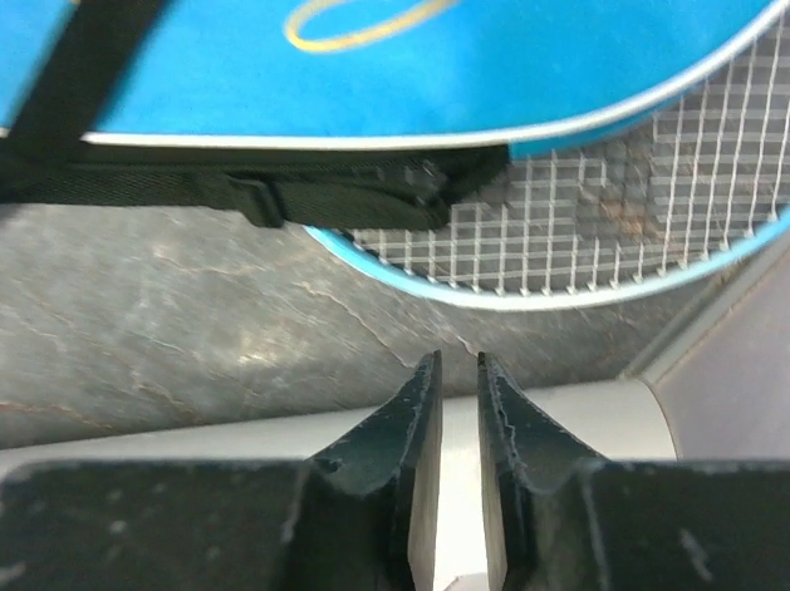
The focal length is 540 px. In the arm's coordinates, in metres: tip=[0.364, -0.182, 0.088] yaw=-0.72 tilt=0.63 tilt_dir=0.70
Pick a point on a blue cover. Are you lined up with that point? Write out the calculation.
Blue cover: at (297, 72)
Spot straight below the gripper: (443, 297)
Gap right in the image ≈ -0.046 m
Gap up in the image ≈ 0.081 m
Image right, in the arm's axes = (cos(yaw), sin(yaw)) = (cos(-0.72), sin(-0.72)) = (0.752, -0.659)
Image up, in the arm's axes = (-sin(yaw), cos(yaw)) = (0.659, 0.752)
Move = gap right · image right + gap up · image up = -0.046 · (0.752, -0.659) + 0.081 · (0.659, 0.752) = (0.019, 0.091) m
Target = tip + move = (0.364, -0.182) + (0.019, 0.091) = (0.383, -0.091) m
Length of the move = √(0.019² + 0.091²) = 0.093 m
Lined up (within 0.02 m)? 0.093 ≥ 0.02, so no
